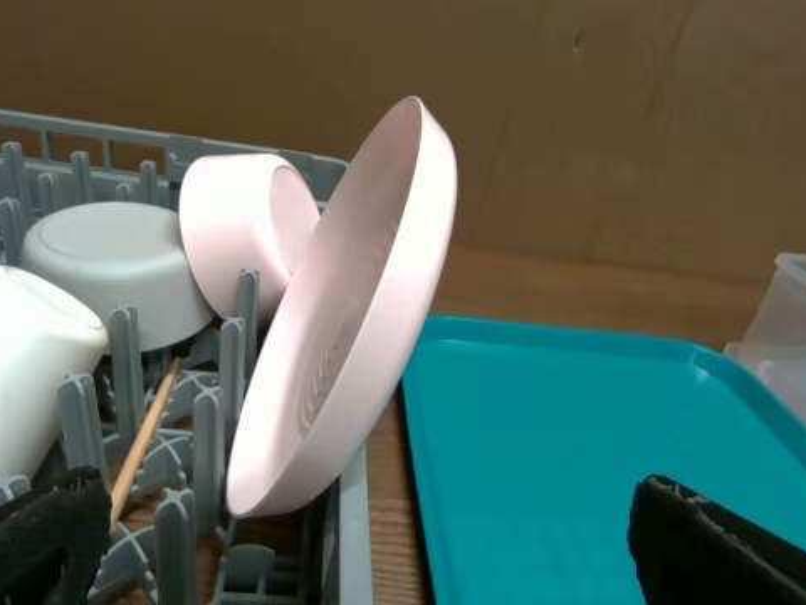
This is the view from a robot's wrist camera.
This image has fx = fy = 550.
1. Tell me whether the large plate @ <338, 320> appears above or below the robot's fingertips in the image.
above
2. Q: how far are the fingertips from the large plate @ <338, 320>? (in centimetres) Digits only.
18
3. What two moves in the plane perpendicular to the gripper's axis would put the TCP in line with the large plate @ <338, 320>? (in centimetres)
left: 2, down: 6
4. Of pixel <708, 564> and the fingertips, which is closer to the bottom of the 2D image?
pixel <708, 564>
